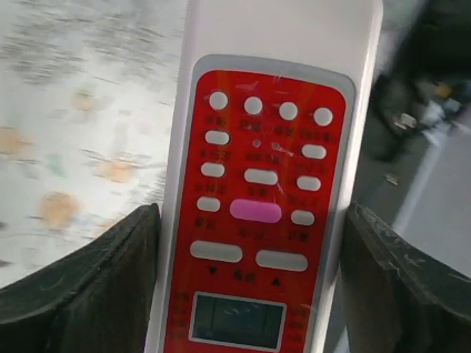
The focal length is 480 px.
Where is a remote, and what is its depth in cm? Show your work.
Pixel: (284, 18)
Endpoints: (168, 173), (349, 200)
Size in the image = √((349 − 168)² + (200 − 173)²) = 183 px
True size ≈ 5.1 cm
Depth = focal length × true size ÷ size in the image = 480 × 5.1 ÷ 183 = 13.4 cm
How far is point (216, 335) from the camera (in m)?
0.138
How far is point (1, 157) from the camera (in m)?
0.224
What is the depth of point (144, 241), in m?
0.123
